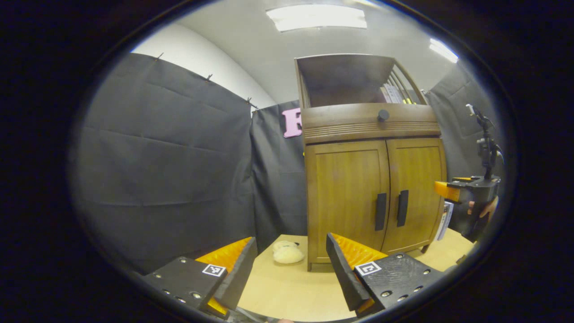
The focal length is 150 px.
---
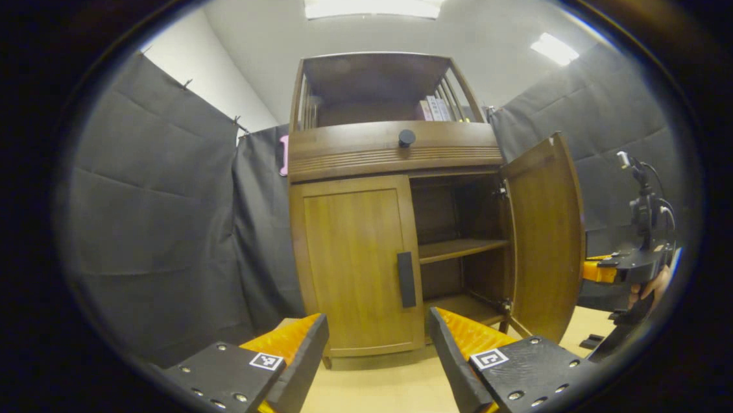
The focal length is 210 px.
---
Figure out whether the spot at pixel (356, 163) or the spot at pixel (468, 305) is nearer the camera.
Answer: The spot at pixel (356, 163).
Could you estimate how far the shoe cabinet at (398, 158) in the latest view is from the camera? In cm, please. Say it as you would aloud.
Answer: Fifty-three centimetres.
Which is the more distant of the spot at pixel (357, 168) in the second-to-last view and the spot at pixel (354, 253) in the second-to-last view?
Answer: The spot at pixel (357, 168) in the second-to-last view.
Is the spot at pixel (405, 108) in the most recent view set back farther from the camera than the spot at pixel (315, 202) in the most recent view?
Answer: Yep.
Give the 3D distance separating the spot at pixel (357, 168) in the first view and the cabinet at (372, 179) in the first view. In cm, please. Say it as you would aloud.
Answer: Eight centimetres.
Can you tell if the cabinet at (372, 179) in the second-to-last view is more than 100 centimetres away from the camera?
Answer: Nope.
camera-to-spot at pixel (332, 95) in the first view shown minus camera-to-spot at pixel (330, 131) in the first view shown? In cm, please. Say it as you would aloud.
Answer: Thirty-four centimetres.
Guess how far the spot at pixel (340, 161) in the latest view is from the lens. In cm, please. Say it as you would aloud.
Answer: Fifty-three centimetres.
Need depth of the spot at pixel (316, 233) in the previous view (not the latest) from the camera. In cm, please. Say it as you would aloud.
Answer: Fifty-one centimetres.
